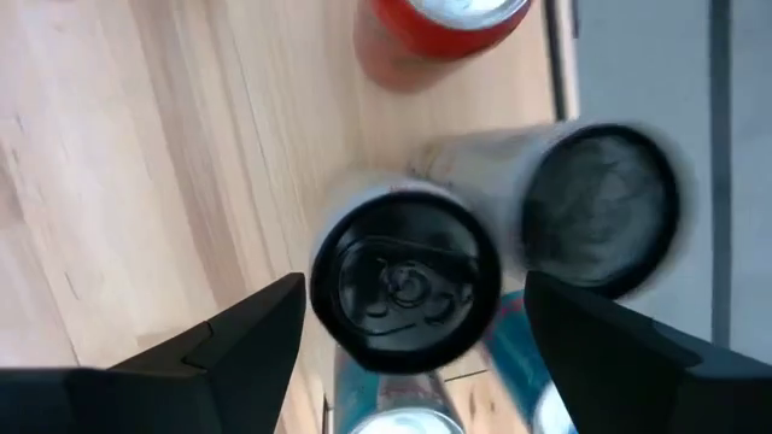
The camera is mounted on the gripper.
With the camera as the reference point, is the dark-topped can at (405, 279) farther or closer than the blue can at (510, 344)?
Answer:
closer
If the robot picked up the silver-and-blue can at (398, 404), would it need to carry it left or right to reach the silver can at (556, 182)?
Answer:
right
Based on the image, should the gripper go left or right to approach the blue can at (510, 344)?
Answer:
right
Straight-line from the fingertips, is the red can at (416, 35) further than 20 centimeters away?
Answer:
no
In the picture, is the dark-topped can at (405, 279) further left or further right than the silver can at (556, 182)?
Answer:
left
